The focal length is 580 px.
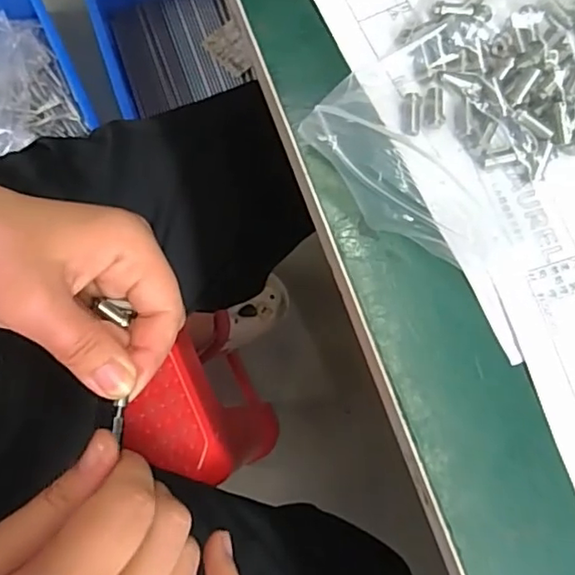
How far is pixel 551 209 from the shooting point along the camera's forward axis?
22.4 cm

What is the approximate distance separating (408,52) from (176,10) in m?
0.849

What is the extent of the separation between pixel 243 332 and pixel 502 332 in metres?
0.552

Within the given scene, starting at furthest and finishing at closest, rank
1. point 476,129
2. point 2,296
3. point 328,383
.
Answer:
point 328,383, point 476,129, point 2,296

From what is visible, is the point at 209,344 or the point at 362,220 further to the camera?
the point at 209,344

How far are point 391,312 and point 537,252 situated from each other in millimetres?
60

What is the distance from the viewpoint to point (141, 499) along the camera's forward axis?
0.207 m

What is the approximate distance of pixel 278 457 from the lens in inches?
36.00

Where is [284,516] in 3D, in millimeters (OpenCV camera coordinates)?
(-4, 201, 539)

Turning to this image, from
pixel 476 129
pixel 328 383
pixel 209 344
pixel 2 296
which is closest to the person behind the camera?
pixel 2 296

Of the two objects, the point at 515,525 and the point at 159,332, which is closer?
the point at 515,525

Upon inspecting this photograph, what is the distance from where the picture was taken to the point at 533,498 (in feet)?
0.689

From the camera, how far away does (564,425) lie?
21.4 cm

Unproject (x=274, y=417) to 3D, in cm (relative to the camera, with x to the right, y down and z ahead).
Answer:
(-2.1, 19.1, 89.3)

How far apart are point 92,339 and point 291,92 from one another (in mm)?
124

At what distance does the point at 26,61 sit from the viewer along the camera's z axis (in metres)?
0.923

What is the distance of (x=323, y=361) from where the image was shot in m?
0.927

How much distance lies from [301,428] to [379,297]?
728 mm

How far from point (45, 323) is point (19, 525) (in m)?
0.071

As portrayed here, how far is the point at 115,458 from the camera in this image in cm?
21.8

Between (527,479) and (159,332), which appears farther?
(159,332)

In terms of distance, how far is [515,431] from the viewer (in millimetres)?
214

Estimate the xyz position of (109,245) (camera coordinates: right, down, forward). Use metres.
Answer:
(-0.071, -0.017, 0.227)
